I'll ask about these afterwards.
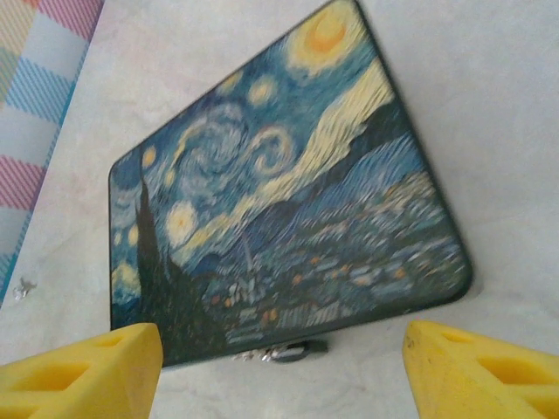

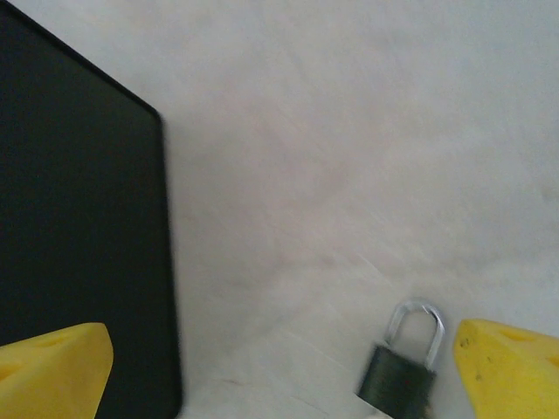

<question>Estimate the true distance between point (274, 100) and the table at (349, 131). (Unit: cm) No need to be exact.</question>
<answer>7 cm.</answer>
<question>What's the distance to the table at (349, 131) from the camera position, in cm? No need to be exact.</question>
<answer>23 cm.</answer>
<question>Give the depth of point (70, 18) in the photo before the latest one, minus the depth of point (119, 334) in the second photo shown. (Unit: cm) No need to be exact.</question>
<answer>44 cm.</answer>
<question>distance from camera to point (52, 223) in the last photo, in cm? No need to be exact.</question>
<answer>18 cm.</answer>
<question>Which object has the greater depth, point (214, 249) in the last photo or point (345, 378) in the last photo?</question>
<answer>Point (214, 249) in the last photo.</answer>
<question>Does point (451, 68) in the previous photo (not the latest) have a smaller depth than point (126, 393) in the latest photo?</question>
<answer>No.</answer>
